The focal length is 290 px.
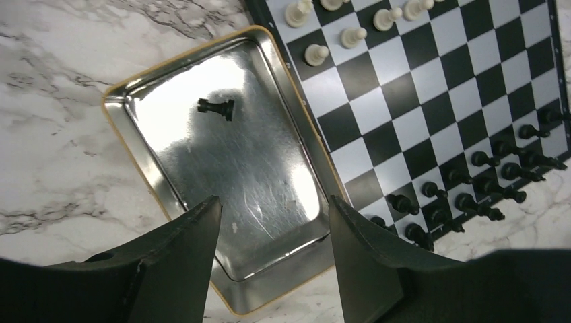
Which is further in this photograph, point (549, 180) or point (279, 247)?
point (549, 180)

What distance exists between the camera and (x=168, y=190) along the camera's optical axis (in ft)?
0.762

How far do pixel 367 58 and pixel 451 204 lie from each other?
0.174 metres

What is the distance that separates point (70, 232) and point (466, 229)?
393 millimetres

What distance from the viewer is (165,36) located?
217 mm

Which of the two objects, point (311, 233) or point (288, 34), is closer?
point (288, 34)

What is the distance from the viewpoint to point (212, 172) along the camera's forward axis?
0.244 m

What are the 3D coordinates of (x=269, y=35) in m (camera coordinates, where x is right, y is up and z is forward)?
(-0.012, 0.083, 0.187)

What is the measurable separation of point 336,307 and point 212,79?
0.849ft

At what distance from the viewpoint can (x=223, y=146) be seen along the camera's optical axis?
241 millimetres

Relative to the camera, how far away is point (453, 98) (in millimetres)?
271

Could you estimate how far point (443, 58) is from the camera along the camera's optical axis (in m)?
0.259

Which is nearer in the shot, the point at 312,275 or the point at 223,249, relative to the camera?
the point at 312,275

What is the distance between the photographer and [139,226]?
0.792ft

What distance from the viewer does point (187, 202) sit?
243mm

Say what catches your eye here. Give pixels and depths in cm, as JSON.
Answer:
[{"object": "tan box", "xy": [256, 175], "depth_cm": 25.4}]

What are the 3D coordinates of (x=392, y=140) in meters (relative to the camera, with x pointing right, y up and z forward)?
(0.094, 0.022, 0.264)

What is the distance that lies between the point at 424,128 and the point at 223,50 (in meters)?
0.190
